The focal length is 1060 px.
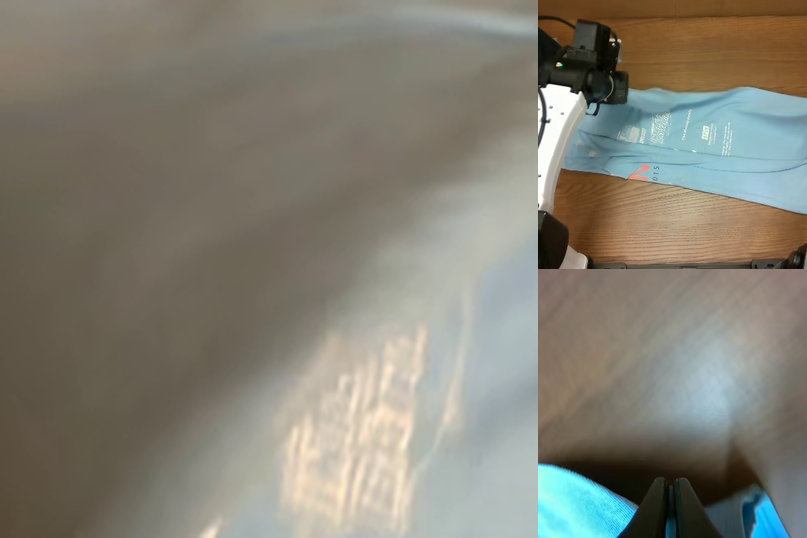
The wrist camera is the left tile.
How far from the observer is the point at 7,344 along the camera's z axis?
10.77 inches

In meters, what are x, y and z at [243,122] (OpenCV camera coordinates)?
(-0.008, -0.039, 0.285)

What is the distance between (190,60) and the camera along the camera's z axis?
0.284 m

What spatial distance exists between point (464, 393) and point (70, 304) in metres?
0.115

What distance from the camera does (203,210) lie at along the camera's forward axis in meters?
0.282

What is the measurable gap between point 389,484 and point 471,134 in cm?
9.9

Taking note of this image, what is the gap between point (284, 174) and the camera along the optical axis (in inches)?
11.26

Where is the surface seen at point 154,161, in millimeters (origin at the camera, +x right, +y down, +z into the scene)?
(-31, -28, 279)

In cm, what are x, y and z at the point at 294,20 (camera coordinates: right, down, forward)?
(0.6, -6.7, 29.2)

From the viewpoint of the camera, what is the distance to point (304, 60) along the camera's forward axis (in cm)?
29.1

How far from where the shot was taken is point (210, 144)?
28.2cm

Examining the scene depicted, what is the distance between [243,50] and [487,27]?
0.069m

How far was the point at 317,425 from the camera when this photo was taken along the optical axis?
0.993ft

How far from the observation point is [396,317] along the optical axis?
30.3 cm

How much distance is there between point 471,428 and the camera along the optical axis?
0.314 m

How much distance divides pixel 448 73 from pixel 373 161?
0.109ft

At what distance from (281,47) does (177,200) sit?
51 mm
